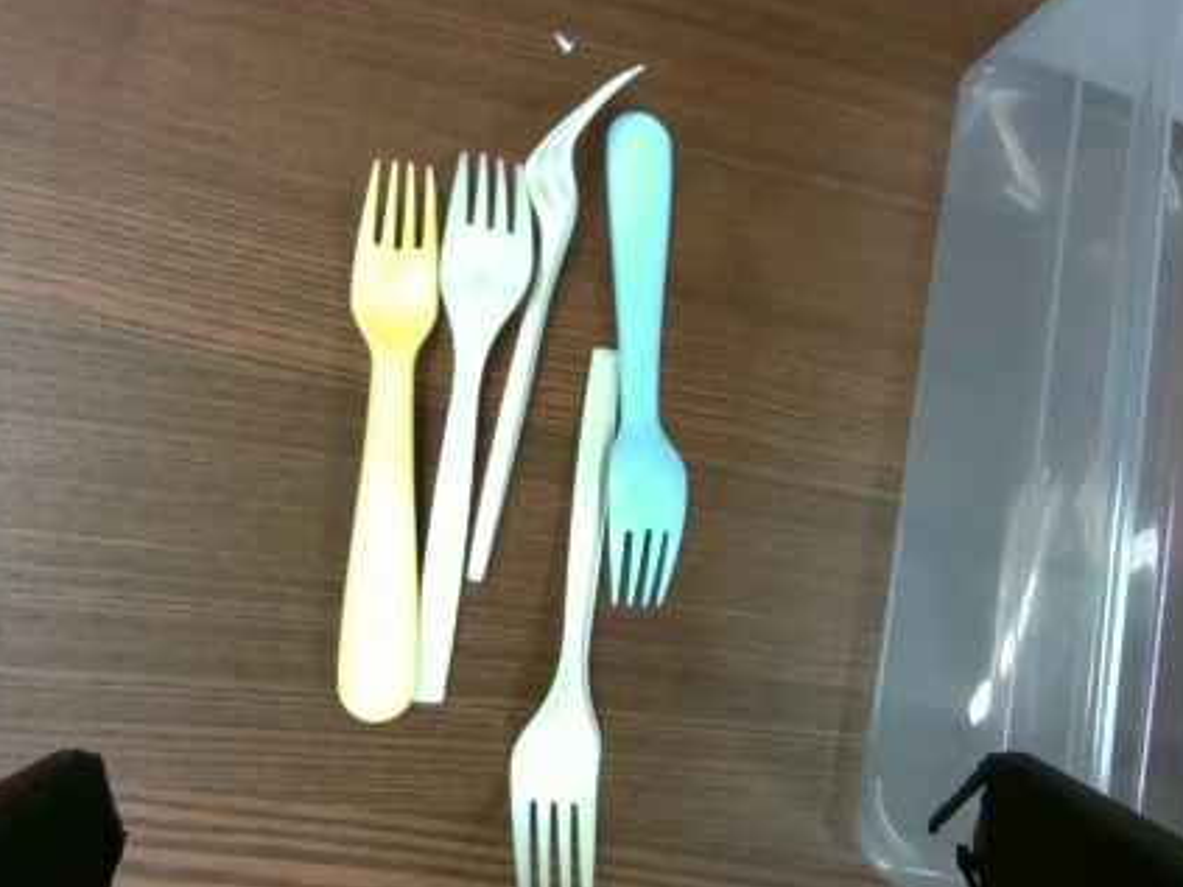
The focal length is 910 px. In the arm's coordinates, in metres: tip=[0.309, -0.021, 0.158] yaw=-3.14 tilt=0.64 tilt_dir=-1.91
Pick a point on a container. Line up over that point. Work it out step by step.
Container: pixel (1108, 449)
Spot straight below the gripper: (402, 672)
Error right in the picture ≈ 0.165 m
Error up in the picture ≈ 0.060 m
Picture right, in the arm's axes = (cos(yaw), sin(yaw)) = (cos(-3.14), sin(-3.14)) = (-1.000, -0.002)
Picture up, in the arm's axes = (-sin(yaw), cos(yaw)) = (0.002, -1.000)
Move = error right × picture right + error up × picture up = 0.165 × (-1.000, -0.002) + 0.060 × (0.002, -1.000) = (-0.165, -0.060) m
New position = tip + move = (0.309, -0.021) + (-0.165, -0.060) = (0.144, -0.081) m
Distance to move = √((-0.165)² + (-0.060)²) = 0.176 m
Lined up to begin with (within 0.02 m)? 0.176 ≥ 0.02, so no
